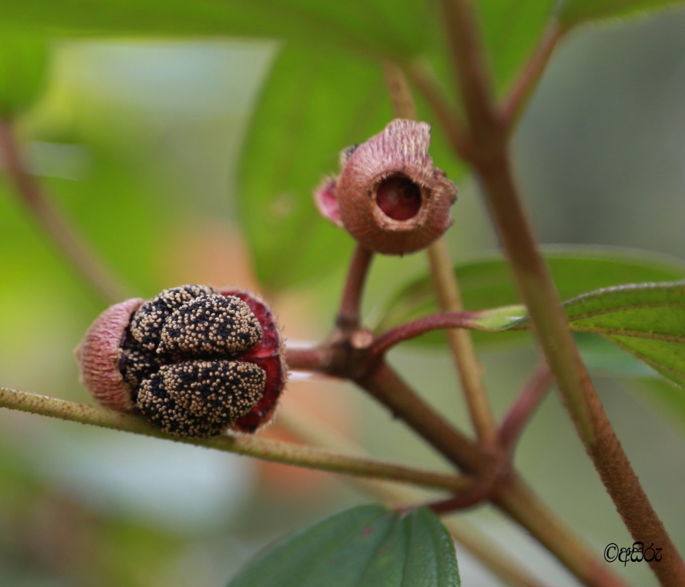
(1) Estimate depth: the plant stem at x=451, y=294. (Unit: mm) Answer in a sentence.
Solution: The plant stem at x=451, y=294 lies at roughly 91 mm from the camera.
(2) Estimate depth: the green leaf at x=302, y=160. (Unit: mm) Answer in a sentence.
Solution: The green leaf at x=302, y=160 lies at roughly 113 mm from the camera.
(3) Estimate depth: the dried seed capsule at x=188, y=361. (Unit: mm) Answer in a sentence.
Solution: The dried seed capsule at x=188, y=361 lies at roughly 76 mm from the camera.
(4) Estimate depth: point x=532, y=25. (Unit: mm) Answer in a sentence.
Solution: Point x=532, y=25 lies at roughly 94 mm from the camera.
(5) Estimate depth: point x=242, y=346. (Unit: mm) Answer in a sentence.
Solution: Point x=242, y=346 lies at roughly 76 mm from the camera.
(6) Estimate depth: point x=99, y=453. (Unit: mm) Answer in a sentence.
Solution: Point x=99, y=453 lies at roughly 148 mm from the camera.
